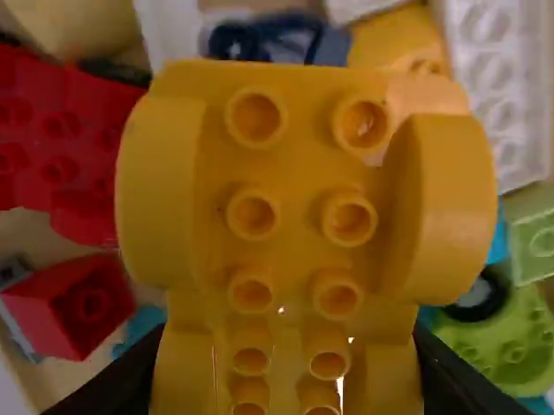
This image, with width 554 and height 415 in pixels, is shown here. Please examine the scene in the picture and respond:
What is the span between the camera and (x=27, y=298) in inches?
5.08

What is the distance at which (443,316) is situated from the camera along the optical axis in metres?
0.15

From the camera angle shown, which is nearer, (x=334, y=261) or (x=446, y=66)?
(x=334, y=261)

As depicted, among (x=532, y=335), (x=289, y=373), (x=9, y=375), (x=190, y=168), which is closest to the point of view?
(x=190, y=168)

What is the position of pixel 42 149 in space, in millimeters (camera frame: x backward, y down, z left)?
(-115, -19, 78)

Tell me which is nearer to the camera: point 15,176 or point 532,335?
point 15,176

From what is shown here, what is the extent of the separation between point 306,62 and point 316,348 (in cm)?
7.7

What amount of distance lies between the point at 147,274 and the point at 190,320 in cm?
1.7

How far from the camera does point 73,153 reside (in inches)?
4.56

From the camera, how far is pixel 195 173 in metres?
0.06

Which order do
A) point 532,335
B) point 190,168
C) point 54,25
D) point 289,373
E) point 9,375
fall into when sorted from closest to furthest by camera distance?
point 190,168 → point 289,373 → point 54,25 → point 532,335 → point 9,375

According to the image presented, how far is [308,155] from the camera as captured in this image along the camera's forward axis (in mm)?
61

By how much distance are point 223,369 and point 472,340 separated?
126mm

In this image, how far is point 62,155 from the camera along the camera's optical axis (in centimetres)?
11.6

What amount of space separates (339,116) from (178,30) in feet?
0.19

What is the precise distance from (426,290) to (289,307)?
0.03m

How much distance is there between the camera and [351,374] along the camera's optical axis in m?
0.08

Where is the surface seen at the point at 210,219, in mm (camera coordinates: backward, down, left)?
(-64, 2, 12)

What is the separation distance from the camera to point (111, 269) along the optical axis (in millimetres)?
152

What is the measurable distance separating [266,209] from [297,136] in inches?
0.55

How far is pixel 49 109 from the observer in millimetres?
111

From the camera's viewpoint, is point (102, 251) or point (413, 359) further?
point (102, 251)

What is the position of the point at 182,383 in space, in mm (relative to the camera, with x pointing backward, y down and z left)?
(-70, 36, 19)
